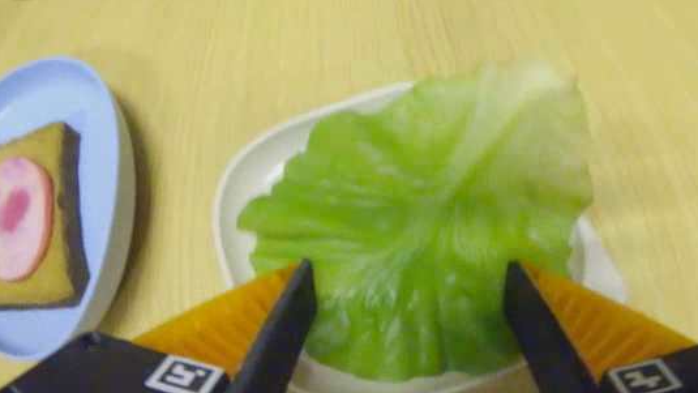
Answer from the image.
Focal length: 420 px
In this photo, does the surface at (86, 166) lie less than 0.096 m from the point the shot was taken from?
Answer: no
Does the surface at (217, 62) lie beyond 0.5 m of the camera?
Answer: no
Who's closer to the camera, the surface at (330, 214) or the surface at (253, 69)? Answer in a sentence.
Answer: The surface at (330, 214) is closer to the camera.
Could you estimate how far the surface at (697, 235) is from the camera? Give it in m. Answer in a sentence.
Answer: The camera is 0.149 m from the surface at (697, 235).
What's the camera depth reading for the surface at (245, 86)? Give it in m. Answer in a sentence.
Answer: It's about 0.226 m away.
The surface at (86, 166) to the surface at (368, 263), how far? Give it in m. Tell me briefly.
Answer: Close to 0.168 m.
